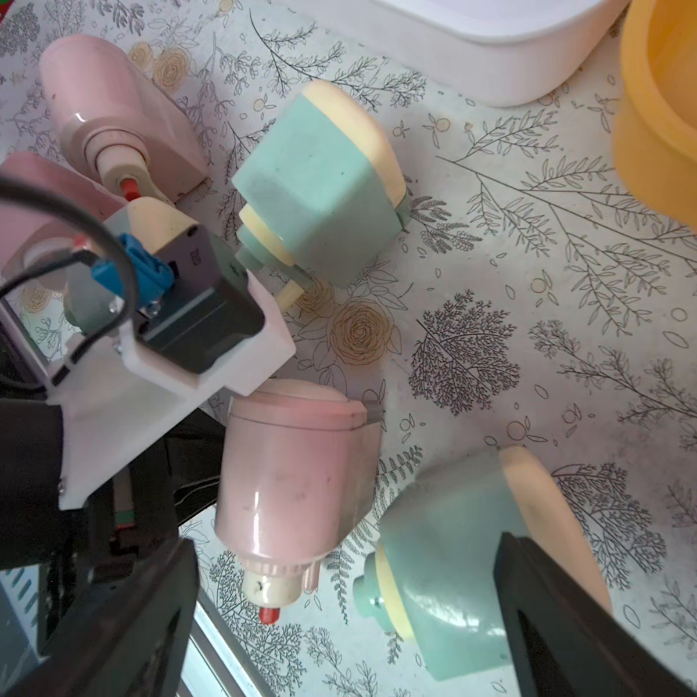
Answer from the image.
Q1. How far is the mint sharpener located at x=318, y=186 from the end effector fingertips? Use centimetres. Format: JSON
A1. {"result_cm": 13.5}

